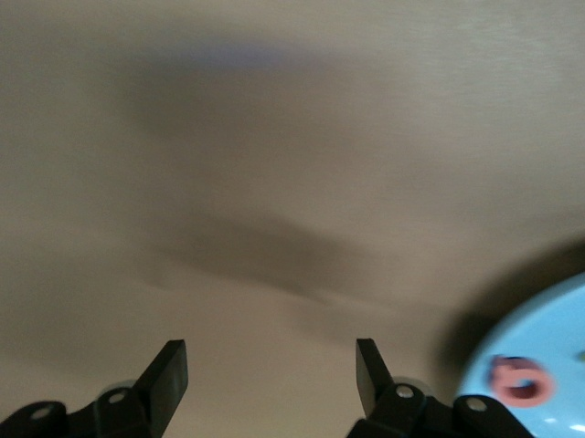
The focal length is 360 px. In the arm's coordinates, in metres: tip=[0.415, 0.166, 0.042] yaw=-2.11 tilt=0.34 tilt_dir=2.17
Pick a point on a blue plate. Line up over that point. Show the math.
Blue plate: pixel (558, 337)
Going straight down, the gripper lands at: (286, 291)
Offset right in the image ≈ 0.149 m
Offset up in the image ≈ -0.016 m
Image right, in the arm's axes = (cos(yaw), sin(yaw)) = (cos(-2.11), sin(-2.11)) = (-0.513, -0.858)
Image up, in the arm's axes = (-sin(yaw), cos(yaw)) = (0.858, -0.513)
Move = offset right · image right + offset up · image up = 0.149 · (-0.513, -0.858) + (-0.016) · (0.858, -0.513) = (-0.090, -0.120) m
New position = tip + move = (0.415, 0.166) + (-0.090, -0.120) = (0.325, 0.046) m
Length of the move = √((-0.090)² + (-0.120)²) = 0.150 m
Already lined up (within 0.02 m)? 0.150 ≥ 0.02, so no
